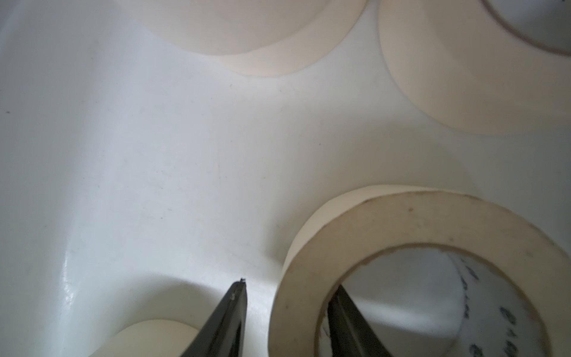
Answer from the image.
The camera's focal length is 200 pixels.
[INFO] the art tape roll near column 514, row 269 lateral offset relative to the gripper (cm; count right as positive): +8.0
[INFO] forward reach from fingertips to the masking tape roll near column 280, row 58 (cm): 4.6
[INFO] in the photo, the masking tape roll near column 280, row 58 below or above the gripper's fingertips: above
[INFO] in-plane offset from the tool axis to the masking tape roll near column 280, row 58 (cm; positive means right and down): [-0.3, -9.3]
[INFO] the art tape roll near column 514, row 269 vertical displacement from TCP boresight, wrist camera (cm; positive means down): -3.0
